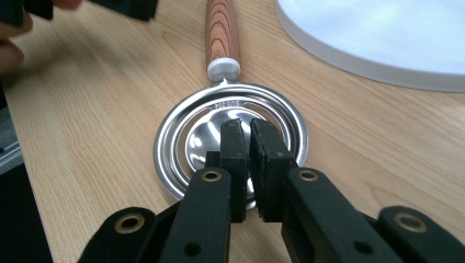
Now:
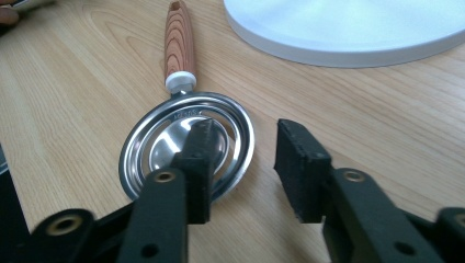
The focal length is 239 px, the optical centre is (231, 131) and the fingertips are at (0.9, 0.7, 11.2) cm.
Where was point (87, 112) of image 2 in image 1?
[119, 117]
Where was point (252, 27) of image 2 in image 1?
[310, 30]
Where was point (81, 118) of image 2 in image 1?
[113, 125]
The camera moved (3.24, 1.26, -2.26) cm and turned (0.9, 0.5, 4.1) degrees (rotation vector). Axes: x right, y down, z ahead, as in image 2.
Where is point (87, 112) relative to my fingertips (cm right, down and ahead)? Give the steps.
Match in image 1: (119, 117)
Lens distortion: small
Without the rotation = (119, 117) rotated by (-0.9, -0.5, -4.1) degrees = (116, 129)
Parallax in x = 116 − 87 = 29 px
Pixels from centre = 116 − 231 = -115 px
Depth = (focal length × move right − pixels from centre × move ahead) ÷ parallax = (239 × 3.24 − (-115) × (-2.26)) ÷ 29 = (774.36 − 259.9) ÷ 29 = 514.46 ÷ 29 = 17.7 cm
Right of the camera = (x − centre x) × depth ÷ focal length = (87 − 231) × 17.7 ÷ 239 = -10.7 cm
Down from the camera = (y − centre y) × depth ÷ focal length = (112 − 131) × 17.7 ÷ 239 = -1.4 cm
Offset = (right, down, depth) − fingertips = (-10.7, -1.4, 17.7) − (0.9, 0.7, 11.2) = (-11.6, -2.1, 6.5) cm
Is that point where the fingertips would close? no
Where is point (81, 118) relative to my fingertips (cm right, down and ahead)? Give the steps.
Match in image 1: (113, 125)
Lens distortion: small
Without the rotation = (113, 125) rotated by (-0.9, -0.5, -4.1) degrees = (110, 137)
Parallax in x = 110 − 81 = 29 px
Pixels from centre = 110 − 231 = -121 px
Depth = (focal length × move right − pixels from centre × move ahead) ÷ parallax = (239 × 3.24 − (-121) × (-2.26)) ÷ 29 = (774.36 − 273.46) ÷ 29 = 500.9 ÷ 29 = 17.3 cm
Right of the camera = (x − centre x) × depth ÷ focal length = (81 − 231) × 17.3 ÷ 239 = -10.9 cm
Down from the camera = (y − centre y) × depth ÷ focal length = (118 − 131) × 17.3 ÷ 239 = -0.9 cm
Offset = (right, down, depth) − fingertips = (-10.9, -0.9, 17.3) − (0.9, 0.7, 11.2) = (-11.8, -1.6, 6.1) cm
Is that point where the fingertips would close? no
